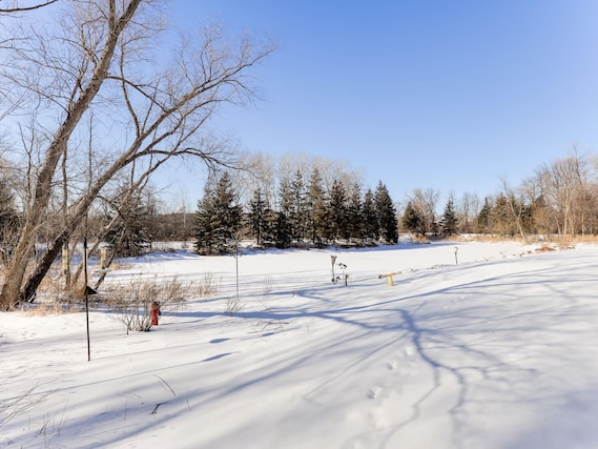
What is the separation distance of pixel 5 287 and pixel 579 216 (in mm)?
44484

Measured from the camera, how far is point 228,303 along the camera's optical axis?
6.79m

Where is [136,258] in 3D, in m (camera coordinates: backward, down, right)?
(-22.78, 2.54, -12.22)

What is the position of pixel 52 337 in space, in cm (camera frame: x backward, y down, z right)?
(-457, 169, -369)

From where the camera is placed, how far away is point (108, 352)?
3782 millimetres

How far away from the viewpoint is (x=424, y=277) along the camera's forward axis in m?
8.74

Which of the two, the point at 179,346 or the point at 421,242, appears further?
the point at 421,242

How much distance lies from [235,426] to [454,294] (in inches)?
163

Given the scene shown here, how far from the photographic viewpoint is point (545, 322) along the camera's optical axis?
312 cm

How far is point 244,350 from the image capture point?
3.66 meters

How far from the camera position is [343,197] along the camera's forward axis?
119ft

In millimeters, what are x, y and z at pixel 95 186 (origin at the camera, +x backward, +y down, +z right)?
(-6971, -862, -4666)

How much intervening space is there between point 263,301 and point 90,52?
673cm

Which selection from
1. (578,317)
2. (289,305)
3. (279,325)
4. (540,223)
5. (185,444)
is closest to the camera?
(185,444)

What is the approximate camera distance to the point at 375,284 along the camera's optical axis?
29.1 feet

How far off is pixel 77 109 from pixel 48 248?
10.7ft

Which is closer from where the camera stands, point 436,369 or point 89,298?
point 436,369

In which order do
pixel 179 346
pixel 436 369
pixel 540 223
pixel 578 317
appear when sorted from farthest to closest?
pixel 540 223 > pixel 179 346 > pixel 578 317 > pixel 436 369

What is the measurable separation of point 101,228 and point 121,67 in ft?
14.6

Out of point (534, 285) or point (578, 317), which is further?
point (534, 285)

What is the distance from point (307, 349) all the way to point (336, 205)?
32.1 metres

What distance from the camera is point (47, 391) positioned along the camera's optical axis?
9.02 ft

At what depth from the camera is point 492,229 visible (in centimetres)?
4578
